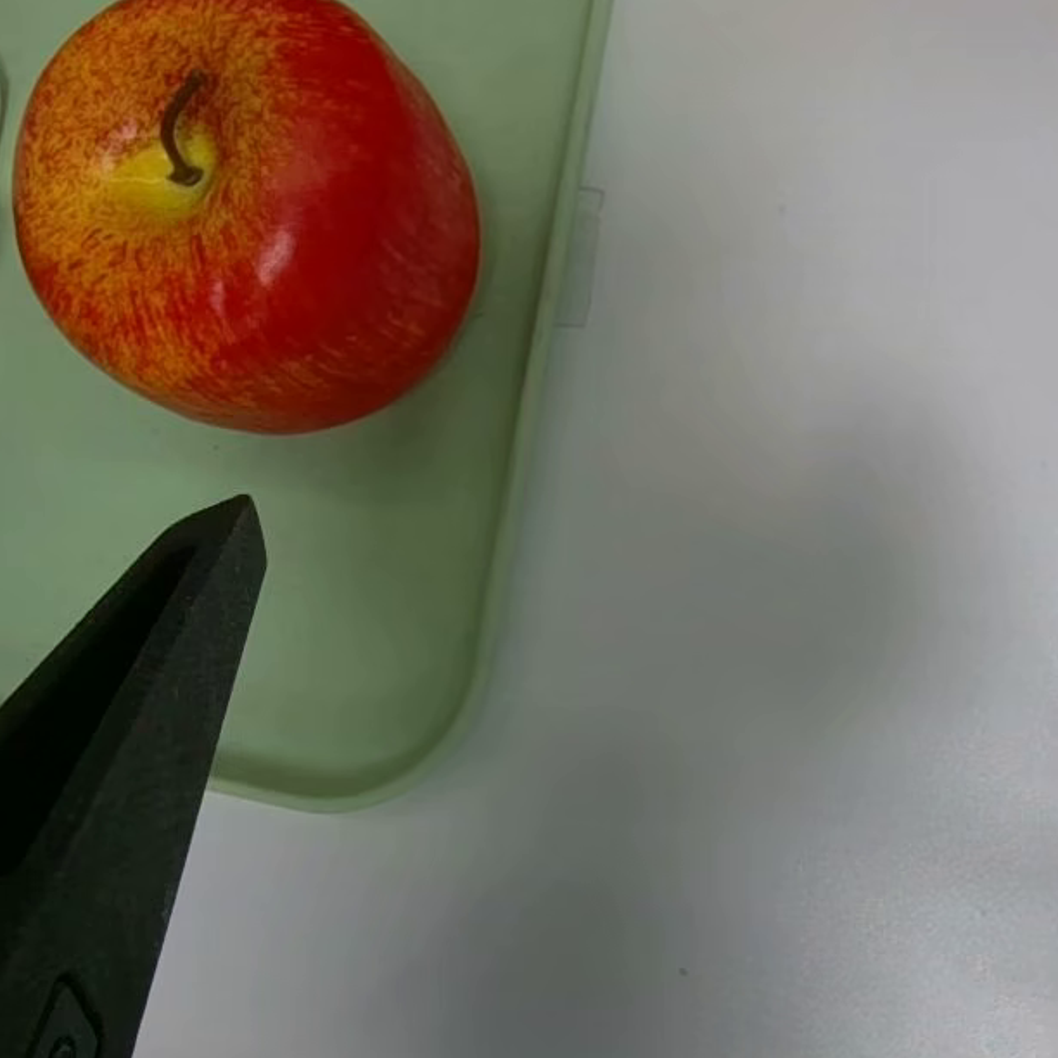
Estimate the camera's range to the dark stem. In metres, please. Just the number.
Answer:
0.192
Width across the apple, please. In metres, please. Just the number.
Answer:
0.073
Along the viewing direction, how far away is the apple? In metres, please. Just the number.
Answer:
0.177
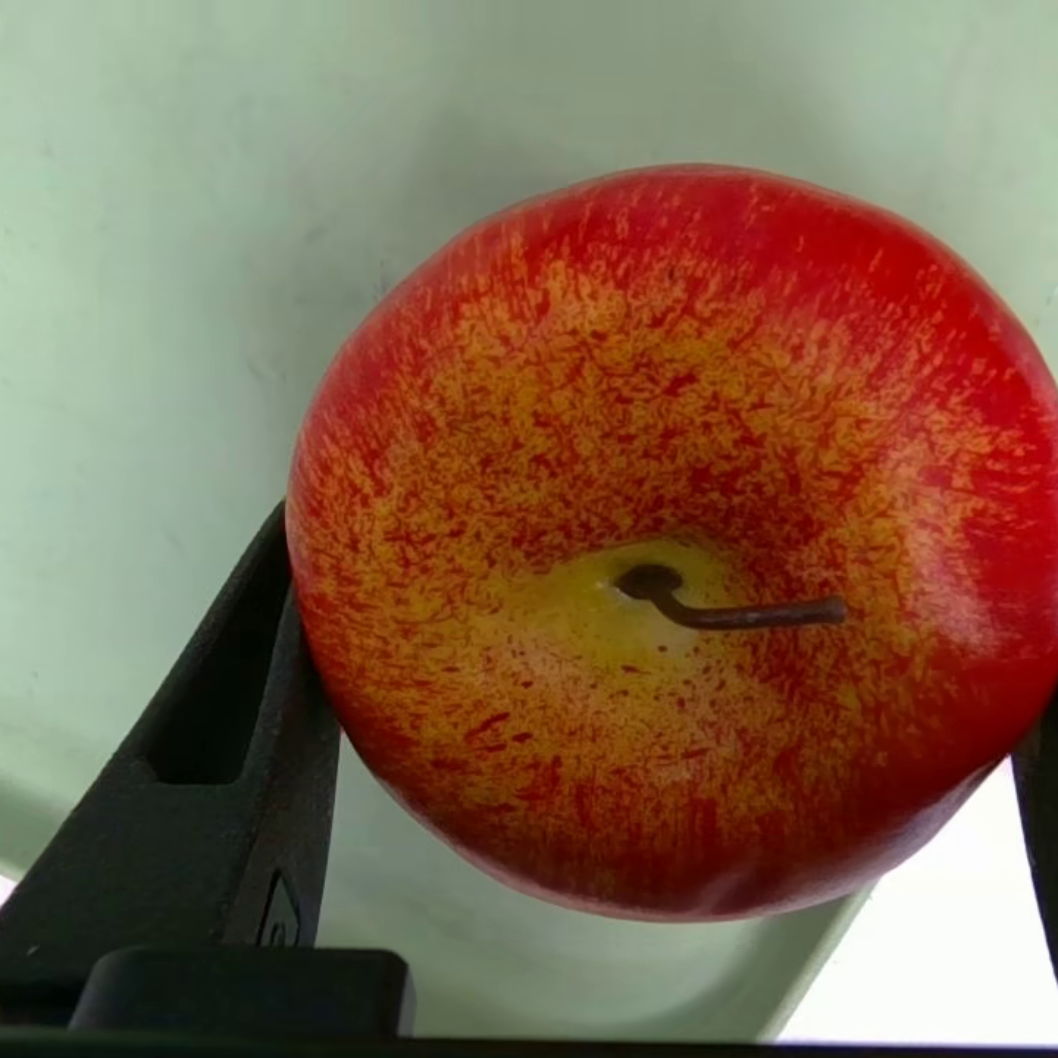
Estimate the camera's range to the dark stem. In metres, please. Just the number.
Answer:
0.082
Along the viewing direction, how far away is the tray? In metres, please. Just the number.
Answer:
0.147
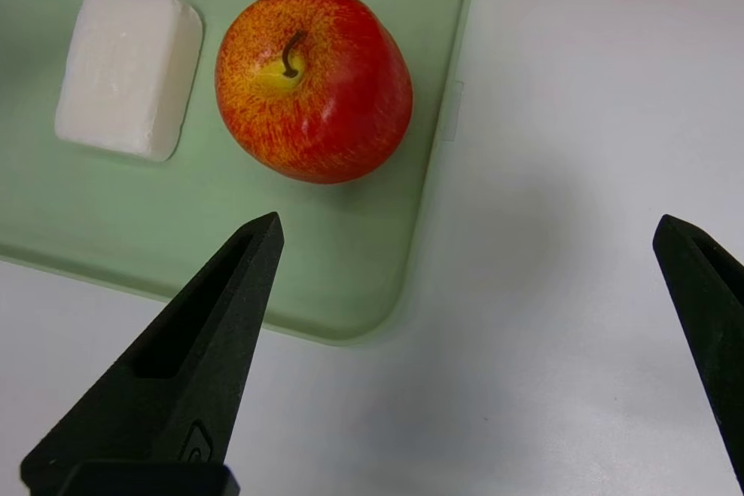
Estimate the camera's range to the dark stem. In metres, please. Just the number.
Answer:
0.192
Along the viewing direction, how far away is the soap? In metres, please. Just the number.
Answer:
0.249
